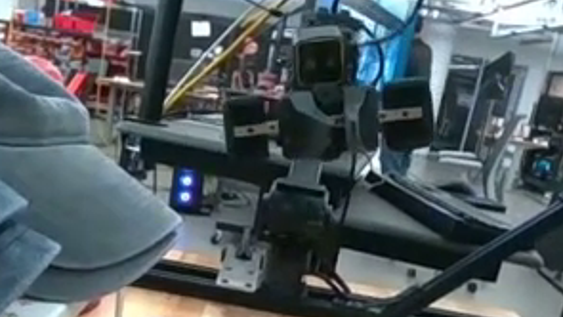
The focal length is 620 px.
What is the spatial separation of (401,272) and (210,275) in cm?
24.3

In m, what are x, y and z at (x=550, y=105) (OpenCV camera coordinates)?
(0.996, -0.185, 2.453)

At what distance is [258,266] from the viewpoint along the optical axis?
631 millimetres

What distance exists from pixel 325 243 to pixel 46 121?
39.1 centimetres

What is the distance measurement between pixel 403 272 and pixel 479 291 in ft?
0.287

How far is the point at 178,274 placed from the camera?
0.595 m

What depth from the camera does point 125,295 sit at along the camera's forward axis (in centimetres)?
49.8

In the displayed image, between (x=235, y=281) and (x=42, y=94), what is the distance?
335 mm

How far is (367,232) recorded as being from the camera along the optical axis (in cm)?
75.4

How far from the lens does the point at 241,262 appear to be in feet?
2.087

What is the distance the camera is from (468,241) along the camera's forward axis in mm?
744

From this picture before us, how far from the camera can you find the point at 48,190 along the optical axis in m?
0.279

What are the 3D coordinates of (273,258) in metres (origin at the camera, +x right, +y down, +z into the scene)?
(-0.008, 0.098, 0.595)

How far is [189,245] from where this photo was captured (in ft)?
2.221

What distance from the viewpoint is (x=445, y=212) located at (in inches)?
30.36

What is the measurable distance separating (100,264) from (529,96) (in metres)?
2.448

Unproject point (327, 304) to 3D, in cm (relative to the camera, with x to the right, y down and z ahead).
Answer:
(4.2, 13.8, 57.6)

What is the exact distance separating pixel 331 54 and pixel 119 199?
0.297 meters
